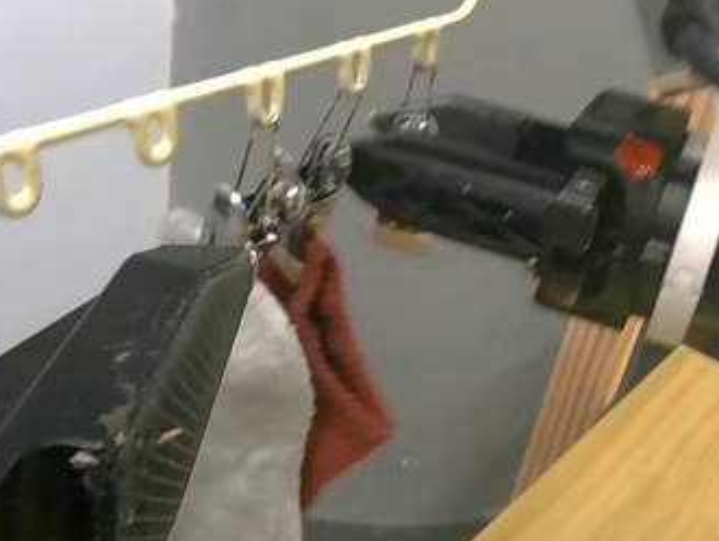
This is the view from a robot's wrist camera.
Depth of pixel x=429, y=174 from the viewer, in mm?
approx. 227 mm

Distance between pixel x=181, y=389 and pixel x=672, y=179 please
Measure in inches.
approx. 7.0 in

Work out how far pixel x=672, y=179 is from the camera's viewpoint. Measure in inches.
approx. 8.6 in

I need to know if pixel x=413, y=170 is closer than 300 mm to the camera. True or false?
true

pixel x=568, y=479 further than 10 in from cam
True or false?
true

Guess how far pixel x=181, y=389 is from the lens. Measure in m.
approx. 0.075 m

